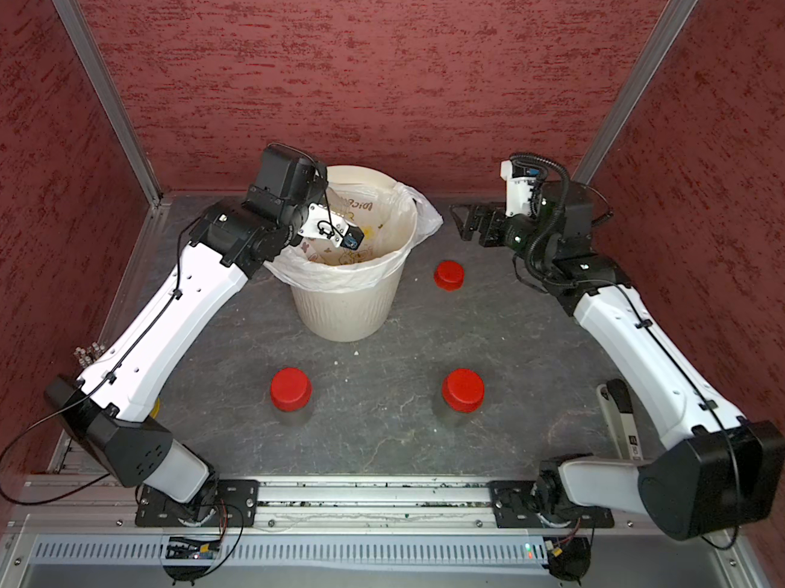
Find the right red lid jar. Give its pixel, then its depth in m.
(464, 389), 0.770 m
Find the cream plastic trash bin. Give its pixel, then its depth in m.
(355, 315), 0.849 m
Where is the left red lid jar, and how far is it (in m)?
(291, 389), 0.760 m
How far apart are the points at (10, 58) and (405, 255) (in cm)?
74.6
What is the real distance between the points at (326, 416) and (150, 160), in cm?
81.5
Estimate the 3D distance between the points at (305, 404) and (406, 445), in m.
0.21
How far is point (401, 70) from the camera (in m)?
0.96
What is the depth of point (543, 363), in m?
0.93
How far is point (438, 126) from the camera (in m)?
1.08
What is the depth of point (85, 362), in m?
0.74
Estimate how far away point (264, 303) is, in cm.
101.6
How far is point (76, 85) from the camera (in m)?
0.92
